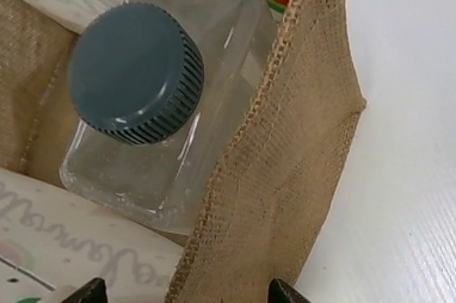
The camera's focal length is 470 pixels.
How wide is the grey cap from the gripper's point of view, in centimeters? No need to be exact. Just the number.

3

